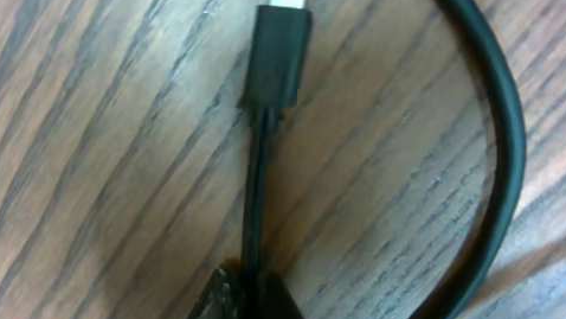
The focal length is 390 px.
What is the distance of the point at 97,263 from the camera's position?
9.9 cm

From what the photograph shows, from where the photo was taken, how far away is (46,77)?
89 mm

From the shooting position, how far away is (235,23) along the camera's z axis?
86 mm

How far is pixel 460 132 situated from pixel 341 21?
0.122 ft

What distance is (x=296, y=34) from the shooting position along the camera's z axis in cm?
8.4

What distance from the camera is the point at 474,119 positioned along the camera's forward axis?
0.296 ft

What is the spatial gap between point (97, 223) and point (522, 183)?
0.103 metres

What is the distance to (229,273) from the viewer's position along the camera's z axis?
0.095 meters

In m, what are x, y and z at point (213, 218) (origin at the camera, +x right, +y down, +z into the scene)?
(-0.017, 0.015, 0.096)

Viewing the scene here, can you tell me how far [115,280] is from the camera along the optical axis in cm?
10.0

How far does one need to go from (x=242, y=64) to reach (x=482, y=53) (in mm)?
52

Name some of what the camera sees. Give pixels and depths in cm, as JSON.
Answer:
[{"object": "connector", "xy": [277, 50], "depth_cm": 8.5}]

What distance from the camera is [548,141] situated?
9.1 cm

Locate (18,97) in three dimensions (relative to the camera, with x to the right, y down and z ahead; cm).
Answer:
(-6.6, -1.5, 9.0)

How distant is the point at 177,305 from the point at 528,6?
10.9 centimetres

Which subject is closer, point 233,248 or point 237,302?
point 237,302

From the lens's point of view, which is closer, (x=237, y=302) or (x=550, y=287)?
(x=237, y=302)
